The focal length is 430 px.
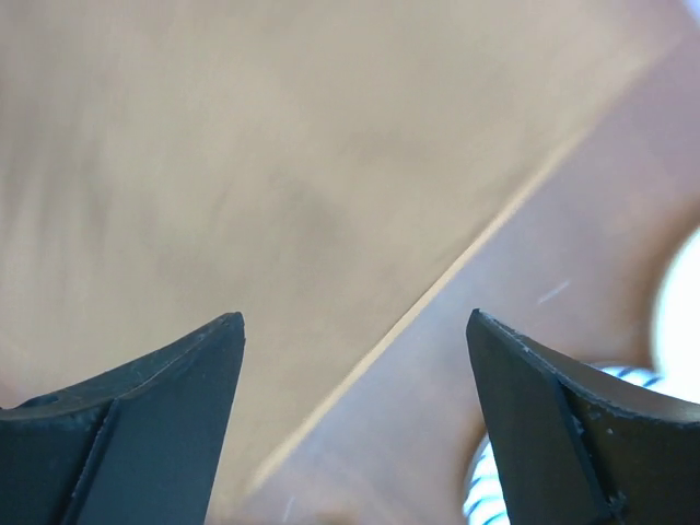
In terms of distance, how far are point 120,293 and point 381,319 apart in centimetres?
18.1

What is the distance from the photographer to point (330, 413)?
1.061 feet

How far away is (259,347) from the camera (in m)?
0.31

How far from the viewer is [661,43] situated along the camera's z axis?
0.998ft

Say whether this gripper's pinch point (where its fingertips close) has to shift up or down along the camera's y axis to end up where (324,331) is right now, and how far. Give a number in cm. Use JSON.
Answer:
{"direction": "down", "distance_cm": 2.7}

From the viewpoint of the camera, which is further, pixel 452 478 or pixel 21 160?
pixel 452 478

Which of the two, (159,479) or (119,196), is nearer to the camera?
(159,479)

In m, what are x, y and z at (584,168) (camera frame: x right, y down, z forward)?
(0.166, -0.074, 0.314)

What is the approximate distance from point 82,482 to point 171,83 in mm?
270

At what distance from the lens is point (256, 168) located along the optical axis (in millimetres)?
288

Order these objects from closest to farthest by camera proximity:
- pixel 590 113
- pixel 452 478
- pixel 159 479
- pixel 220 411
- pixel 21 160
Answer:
1. pixel 159 479
2. pixel 220 411
3. pixel 21 160
4. pixel 590 113
5. pixel 452 478

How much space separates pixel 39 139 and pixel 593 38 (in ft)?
1.23

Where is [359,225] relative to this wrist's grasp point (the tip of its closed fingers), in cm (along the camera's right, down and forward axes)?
(0.2, -4.8, 15.2)

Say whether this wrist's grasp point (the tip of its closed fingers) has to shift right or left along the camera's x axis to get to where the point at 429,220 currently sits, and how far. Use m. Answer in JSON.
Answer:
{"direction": "right", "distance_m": 0.052}

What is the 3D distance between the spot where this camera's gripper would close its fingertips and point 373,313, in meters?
0.17

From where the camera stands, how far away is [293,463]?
0.33 metres

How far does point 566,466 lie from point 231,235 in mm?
255

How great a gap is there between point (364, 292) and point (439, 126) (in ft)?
0.42

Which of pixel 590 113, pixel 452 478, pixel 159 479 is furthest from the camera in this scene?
pixel 452 478

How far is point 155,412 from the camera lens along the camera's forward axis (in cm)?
8.4

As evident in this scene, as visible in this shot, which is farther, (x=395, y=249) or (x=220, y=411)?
(x=395, y=249)

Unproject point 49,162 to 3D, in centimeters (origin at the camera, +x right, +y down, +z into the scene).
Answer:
(-19.8, -6.8, 27.2)

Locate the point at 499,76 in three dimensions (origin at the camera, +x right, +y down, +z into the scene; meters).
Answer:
(0.097, -0.134, 0.295)

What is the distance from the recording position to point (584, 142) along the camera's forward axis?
0.31m

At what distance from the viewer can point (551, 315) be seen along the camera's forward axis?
331 millimetres

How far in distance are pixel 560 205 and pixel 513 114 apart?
7.5cm

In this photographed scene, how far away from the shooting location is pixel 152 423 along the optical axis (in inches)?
3.26
